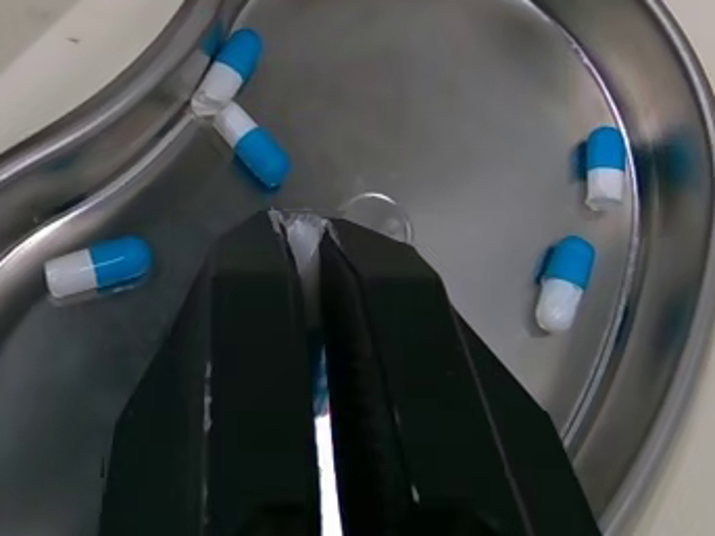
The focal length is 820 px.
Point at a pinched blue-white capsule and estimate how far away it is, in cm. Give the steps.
Position in the image: (230, 71)
Endpoints: (202, 115), (254, 32)
Apparent span = √((254 − 202)² + (115 − 32)²) = 98 px
Real span ≈ 2.1 cm
Depth = focal length × real span / apparent span = 820 × 2.1 / 98 = 17.6 cm
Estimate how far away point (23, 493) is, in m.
0.138
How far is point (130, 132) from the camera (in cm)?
14.9
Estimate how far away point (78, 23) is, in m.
0.178
